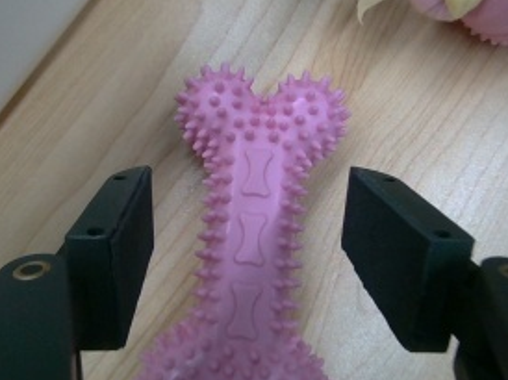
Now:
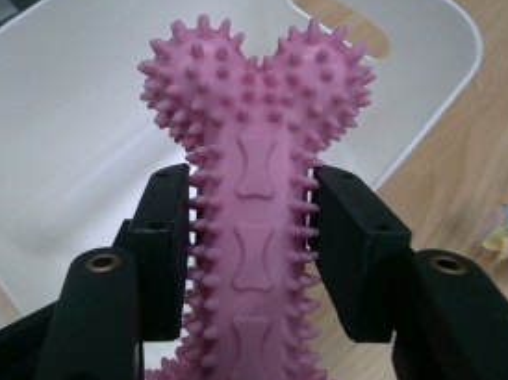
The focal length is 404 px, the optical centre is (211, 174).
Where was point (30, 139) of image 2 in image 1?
out of view
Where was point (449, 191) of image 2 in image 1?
out of view
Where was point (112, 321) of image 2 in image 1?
on the gripper
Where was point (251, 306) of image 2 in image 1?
moved
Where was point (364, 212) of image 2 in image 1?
on the gripper
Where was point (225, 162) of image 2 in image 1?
moved
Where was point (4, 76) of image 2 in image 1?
out of view
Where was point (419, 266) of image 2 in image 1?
on the gripper
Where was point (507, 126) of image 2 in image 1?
out of view
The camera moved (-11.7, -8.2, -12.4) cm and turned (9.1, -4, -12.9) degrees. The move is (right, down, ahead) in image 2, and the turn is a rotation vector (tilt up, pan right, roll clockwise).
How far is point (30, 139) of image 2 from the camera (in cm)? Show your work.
Same point in image 1: out of view, so can't triangulate
Estimated depth ≈ 26.1 cm
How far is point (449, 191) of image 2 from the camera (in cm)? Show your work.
Same point in image 1: out of view, so can't triangulate
Estimated depth ≈ 31.3 cm
